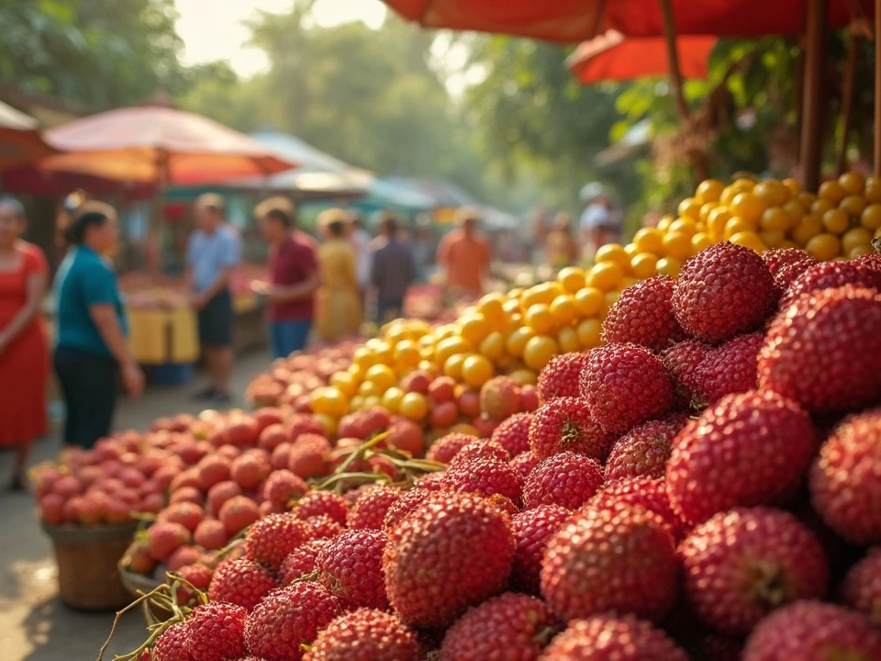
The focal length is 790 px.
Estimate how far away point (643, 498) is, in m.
1.368
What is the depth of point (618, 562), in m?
1.197
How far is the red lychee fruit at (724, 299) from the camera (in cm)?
162.1
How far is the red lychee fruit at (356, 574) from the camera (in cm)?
161.3
